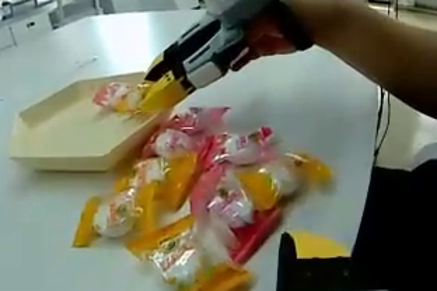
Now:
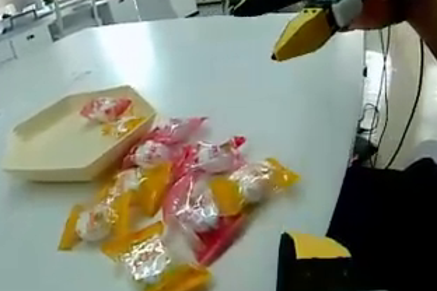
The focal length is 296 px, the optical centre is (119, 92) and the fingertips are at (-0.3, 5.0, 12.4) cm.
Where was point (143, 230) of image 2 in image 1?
[172, 225]
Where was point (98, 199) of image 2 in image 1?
[117, 190]
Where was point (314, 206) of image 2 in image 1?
[346, 200]
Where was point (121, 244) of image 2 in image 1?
[148, 240]
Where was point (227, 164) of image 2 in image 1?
[255, 156]
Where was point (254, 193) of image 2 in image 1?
[288, 186]
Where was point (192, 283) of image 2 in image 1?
[230, 284]
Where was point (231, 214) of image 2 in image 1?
[266, 208]
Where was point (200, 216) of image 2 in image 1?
[236, 210]
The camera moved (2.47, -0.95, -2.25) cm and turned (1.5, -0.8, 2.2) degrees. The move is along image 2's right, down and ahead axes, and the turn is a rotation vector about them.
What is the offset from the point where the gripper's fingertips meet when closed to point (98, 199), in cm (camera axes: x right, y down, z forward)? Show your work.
Same point in image 1: (117, 190)
Lens distortion: small
Corrected for the turn = (117, 190) rotated by (-1.5, 0.8, -2.2) degrees = (125, 199)
Parallax in x = 125 - 98 = 27 px
Pixels from centre = 125 - 119 = 6 px
Depth = (focal length × move right - pixels from centre × move ahead) / parallax = (296 × 2.47 - 6 × (-2.25)) / 27 = (731.12 - (-13.5)) / 27 = 744.62 / 27 = 27.6 cm
Right of the camera ≈ -2.0 cm
Down from the camera ≈ 10.4 cm
From the fingertips = (right, down, depth) - fingertips = (-2.0, 10.4, 27.6) - (-0.3, 5.0, 12.4) = (-1.7, 5.4, 15.2) cm
Between the fingers? no
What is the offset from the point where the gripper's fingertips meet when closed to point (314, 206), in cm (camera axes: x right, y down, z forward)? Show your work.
Same point in image 1: (346, 200)
Lens distortion: too large to triangulate
Depth by eye ≈ 18.4 cm
Right of the camera ≈ 15.5 cm
Down from the camera ≈ 9.0 cm
From the fingertips = (right, down, depth) - fingertips = (15.5, 9.0, 18.4) - (-0.3, 5.0, 12.4) = (15.8, 4.0, 6.0) cm
Between the fingers? no
